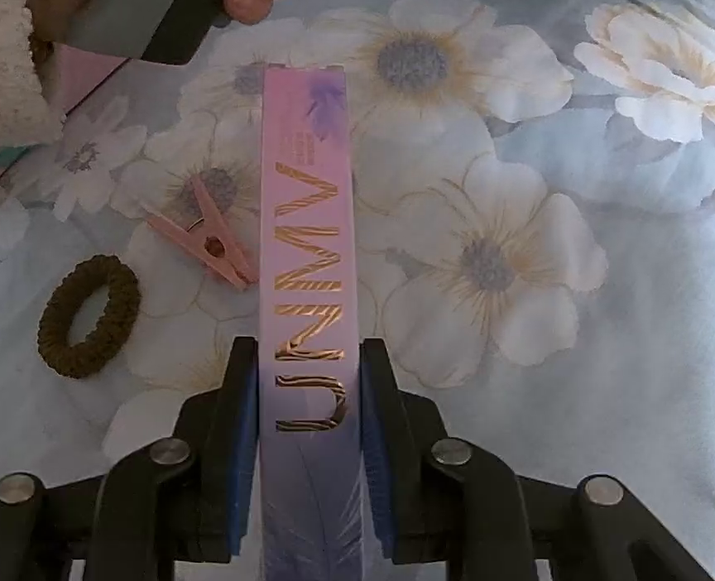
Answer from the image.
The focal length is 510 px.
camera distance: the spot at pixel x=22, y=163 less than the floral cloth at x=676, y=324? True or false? false
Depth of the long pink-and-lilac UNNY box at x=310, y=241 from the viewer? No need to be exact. 0.12 m
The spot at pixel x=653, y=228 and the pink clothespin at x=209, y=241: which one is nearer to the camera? the spot at pixel x=653, y=228
